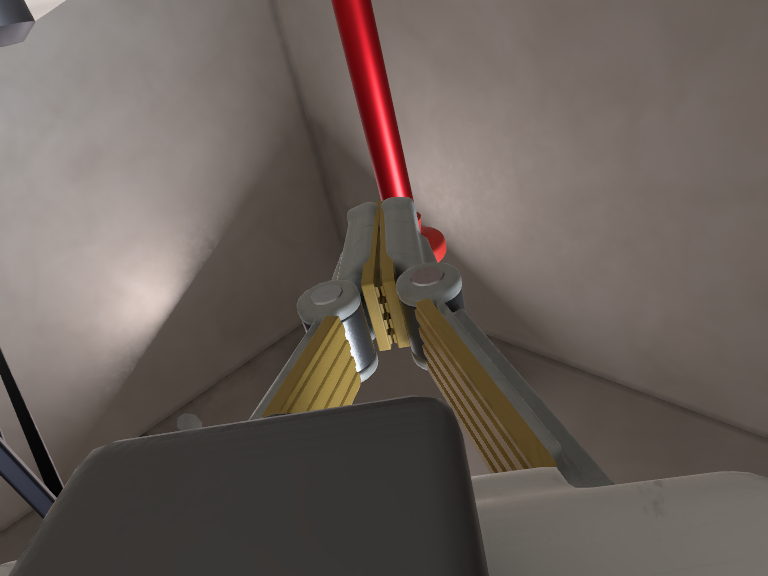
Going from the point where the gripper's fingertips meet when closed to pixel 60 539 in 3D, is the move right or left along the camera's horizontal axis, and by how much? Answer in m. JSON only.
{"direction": "left", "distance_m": 0.023}

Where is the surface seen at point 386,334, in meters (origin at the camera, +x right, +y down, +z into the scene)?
(0.001, 0.013, 0.139)

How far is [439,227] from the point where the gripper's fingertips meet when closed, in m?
2.983

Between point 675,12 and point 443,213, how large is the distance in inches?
61.44

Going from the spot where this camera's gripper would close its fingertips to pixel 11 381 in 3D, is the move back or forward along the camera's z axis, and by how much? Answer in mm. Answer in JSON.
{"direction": "forward", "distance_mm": 1384}

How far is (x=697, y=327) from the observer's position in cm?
222.1

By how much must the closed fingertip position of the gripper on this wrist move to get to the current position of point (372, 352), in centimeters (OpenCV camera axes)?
(-0.4, 3.2, -3.7)

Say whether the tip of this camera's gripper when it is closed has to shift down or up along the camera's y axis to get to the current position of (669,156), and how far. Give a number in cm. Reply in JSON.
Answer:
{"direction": "up", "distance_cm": 51.1}

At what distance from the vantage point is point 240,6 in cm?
300.8

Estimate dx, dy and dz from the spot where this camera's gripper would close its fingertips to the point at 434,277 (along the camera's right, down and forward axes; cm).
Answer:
(1.2, 1.2, -5.0)

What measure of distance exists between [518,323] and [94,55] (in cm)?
282.5

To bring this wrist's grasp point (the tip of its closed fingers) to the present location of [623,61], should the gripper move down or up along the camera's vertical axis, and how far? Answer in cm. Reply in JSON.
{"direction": "up", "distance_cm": 86.4}

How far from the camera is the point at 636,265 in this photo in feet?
7.472

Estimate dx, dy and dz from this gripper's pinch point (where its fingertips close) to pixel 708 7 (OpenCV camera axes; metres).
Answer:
(1.083, -0.922, 1.444)

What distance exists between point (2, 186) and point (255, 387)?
1849 millimetres

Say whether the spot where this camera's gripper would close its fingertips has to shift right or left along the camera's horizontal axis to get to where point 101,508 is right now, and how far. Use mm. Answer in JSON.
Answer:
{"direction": "left", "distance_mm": 21}

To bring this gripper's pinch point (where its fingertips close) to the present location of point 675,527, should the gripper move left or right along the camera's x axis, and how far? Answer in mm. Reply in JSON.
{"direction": "right", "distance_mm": 26}

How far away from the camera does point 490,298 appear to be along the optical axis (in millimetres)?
3113

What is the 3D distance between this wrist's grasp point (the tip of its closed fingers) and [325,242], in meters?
3.793

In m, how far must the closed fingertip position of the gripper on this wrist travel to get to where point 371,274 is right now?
0.040
